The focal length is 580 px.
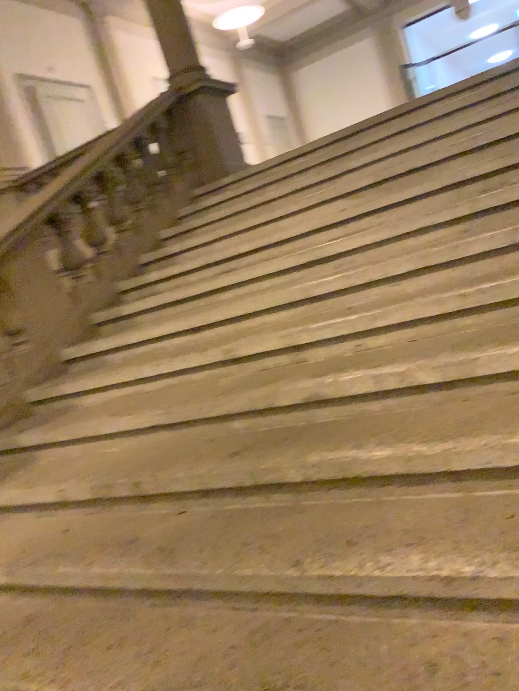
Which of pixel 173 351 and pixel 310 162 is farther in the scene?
pixel 310 162

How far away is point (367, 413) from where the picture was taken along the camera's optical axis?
6.35ft

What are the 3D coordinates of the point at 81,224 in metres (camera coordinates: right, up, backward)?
(-1.19, 0.77, -3.89)

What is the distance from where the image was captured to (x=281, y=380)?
2.32 m

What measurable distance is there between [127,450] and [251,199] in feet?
7.73

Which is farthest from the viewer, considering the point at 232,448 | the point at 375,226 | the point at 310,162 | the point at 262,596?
the point at 310,162

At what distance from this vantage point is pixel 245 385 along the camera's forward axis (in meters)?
2.44

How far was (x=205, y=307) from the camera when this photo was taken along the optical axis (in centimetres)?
319

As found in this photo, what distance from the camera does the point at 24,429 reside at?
302 cm

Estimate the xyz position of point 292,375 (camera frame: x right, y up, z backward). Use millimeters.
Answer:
(135, -149, -2305)

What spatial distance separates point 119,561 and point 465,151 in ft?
8.93

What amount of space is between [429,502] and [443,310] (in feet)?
2.79

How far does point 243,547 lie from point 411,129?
3.08 meters

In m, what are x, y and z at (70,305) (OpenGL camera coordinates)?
(-1.18, 0.21, -3.63)

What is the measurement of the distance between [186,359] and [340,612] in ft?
5.28

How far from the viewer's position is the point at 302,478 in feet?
6.10

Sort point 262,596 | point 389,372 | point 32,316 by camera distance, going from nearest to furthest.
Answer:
1. point 262,596
2. point 389,372
3. point 32,316

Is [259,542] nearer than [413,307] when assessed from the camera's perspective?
Yes

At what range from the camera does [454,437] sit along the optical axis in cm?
164

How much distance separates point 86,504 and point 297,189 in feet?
8.46

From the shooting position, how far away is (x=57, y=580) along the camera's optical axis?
2.07m

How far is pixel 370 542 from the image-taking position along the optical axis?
1498mm

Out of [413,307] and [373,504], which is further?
[413,307]
